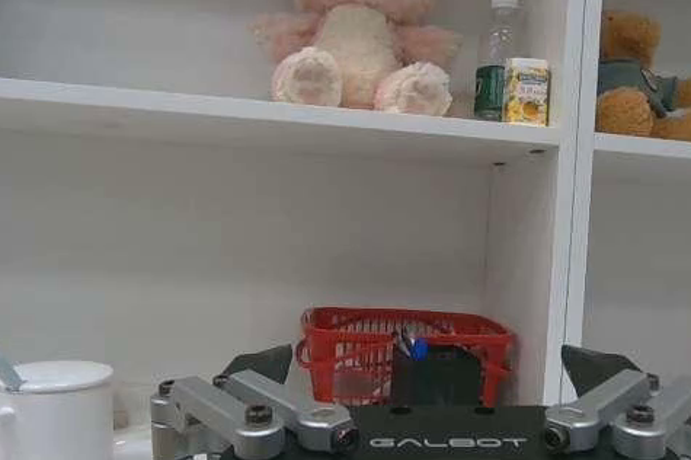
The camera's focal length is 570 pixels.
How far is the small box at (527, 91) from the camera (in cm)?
62.1
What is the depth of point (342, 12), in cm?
67.6
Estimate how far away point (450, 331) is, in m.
0.807
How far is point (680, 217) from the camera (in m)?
0.869
